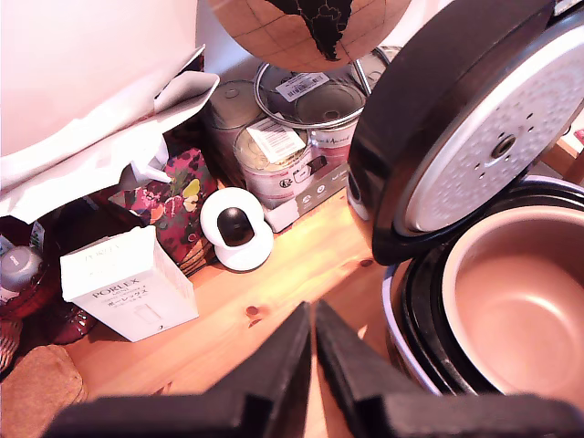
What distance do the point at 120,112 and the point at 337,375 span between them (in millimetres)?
427

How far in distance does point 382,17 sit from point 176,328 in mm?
414

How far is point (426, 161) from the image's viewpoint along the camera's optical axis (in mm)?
215

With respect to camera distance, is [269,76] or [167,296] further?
[269,76]

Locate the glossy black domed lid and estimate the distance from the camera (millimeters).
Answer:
[437,127], 196 millimeters

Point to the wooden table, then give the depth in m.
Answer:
(275, 284), 0.535 m

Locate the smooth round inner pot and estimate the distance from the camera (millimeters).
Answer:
(520,301), 392 millimeters

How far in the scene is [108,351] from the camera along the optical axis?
1.635 ft

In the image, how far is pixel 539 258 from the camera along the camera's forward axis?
0.382 meters

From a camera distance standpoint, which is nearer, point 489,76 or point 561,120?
point 489,76

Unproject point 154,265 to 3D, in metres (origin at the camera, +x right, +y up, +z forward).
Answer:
(-0.133, -0.046, 0.392)

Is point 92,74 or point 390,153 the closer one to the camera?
point 390,153

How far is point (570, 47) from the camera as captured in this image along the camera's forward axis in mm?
208

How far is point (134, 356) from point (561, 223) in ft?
1.529

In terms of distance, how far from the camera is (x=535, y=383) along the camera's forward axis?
353 mm

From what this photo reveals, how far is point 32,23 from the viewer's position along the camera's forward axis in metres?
0.450

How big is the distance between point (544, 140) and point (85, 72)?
0.510 metres

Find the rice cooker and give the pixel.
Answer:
(474,310)

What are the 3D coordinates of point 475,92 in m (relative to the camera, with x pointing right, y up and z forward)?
(0.083, 0.057, 0.190)

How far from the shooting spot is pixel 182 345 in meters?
0.493

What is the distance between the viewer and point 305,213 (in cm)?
59.3
